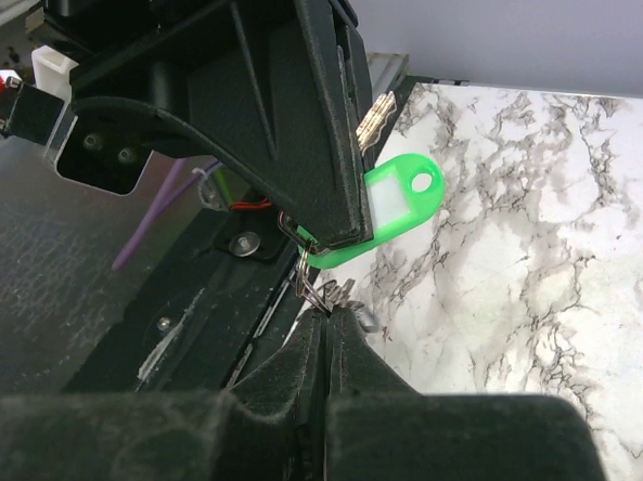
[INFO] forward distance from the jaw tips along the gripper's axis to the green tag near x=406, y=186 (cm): 1.1
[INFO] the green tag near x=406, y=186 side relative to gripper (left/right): right
